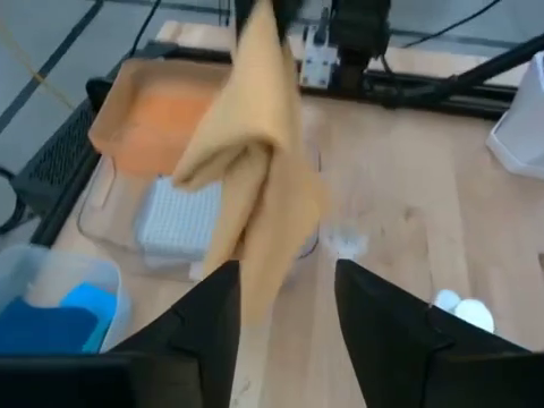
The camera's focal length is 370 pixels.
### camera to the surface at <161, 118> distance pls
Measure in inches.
Somewhere near 23.4 in.

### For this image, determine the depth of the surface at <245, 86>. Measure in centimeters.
It's roughly 19.1 cm from the lens.

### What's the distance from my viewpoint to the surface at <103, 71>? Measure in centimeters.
Close to 191.4 cm.

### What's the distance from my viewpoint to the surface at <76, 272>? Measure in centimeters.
39.8 cm, roughly.

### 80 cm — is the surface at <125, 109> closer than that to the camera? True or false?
True.

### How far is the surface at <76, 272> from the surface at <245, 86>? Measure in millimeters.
roughly 324 mm

